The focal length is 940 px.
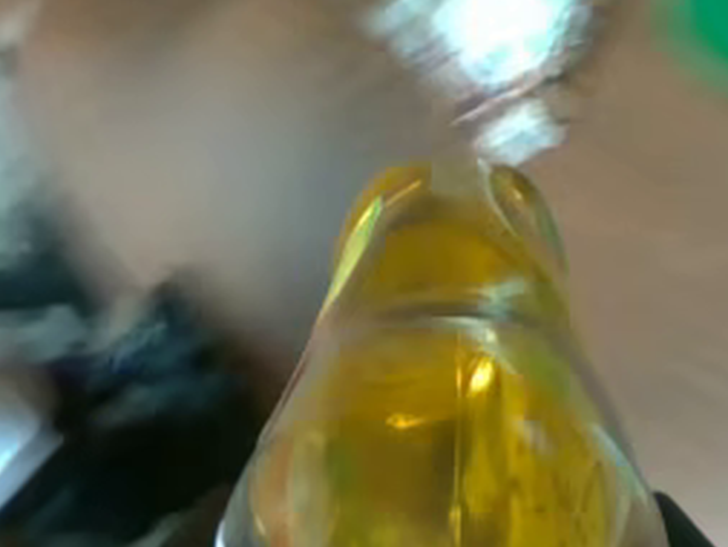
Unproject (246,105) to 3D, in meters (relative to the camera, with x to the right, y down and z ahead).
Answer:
(-0.074, -0.108, 0.602)

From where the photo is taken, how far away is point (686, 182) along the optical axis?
36.1cm

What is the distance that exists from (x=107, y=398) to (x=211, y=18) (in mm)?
275

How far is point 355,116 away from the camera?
0.52 metres

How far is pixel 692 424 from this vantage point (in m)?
0.36

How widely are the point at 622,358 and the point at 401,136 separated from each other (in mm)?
176

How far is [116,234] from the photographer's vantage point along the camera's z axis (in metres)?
0.73

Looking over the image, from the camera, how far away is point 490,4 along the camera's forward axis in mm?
399

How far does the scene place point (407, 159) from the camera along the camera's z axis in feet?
1.59

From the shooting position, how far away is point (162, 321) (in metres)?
0.63

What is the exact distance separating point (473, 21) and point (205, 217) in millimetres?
281

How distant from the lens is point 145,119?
0.70 meters

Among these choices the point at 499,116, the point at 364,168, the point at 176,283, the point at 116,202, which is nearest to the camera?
the point at 499,116

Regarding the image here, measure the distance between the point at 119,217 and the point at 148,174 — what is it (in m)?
0.05

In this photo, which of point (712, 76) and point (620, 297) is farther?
point (620, 297)

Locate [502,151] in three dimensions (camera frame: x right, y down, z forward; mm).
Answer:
(65, -57, 426)

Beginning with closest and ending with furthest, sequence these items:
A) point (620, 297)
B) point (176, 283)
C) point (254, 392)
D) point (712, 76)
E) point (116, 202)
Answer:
point (712, 76) → point (620, 297) → point (254, 392) → point (176, 283) → point (116, 202)

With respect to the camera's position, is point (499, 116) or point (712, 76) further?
point (499, 116)

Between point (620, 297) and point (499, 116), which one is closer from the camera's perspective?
point (620, 297)

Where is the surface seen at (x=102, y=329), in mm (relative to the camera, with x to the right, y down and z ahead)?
(-191, 40, 721)

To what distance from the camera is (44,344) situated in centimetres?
50.2

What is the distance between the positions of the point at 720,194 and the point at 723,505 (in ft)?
0.39

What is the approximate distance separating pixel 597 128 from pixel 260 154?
0.837ft
